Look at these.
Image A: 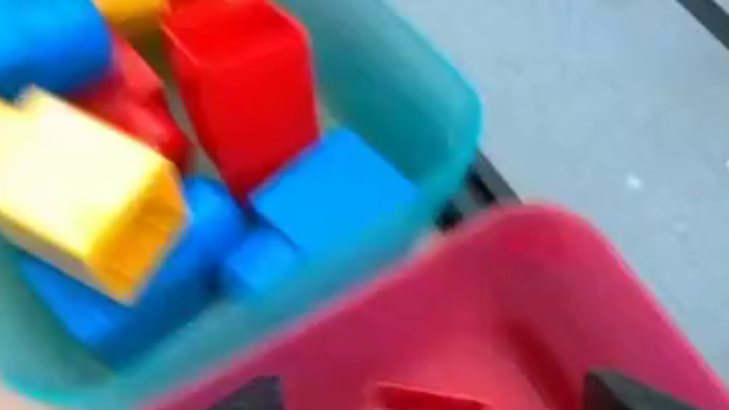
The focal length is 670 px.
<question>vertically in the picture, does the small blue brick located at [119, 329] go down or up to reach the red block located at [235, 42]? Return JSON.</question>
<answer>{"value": "up"}</answer>
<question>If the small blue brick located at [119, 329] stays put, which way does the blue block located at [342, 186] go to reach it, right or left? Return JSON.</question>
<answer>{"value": "left"}</answer>
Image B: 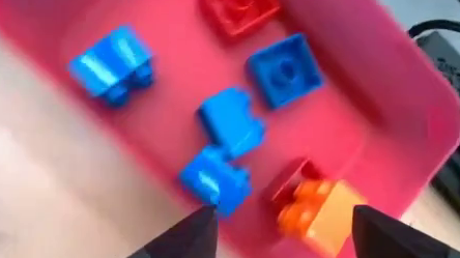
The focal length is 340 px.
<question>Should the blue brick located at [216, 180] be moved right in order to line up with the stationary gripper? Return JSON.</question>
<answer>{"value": true}</answer>
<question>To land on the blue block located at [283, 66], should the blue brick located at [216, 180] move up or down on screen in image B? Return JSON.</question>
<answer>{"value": "up"}</answer>
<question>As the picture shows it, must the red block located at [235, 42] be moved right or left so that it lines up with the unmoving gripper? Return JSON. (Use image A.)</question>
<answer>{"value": "right"}</answer>
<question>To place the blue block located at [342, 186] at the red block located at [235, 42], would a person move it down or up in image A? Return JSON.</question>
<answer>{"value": "up"}</answer>
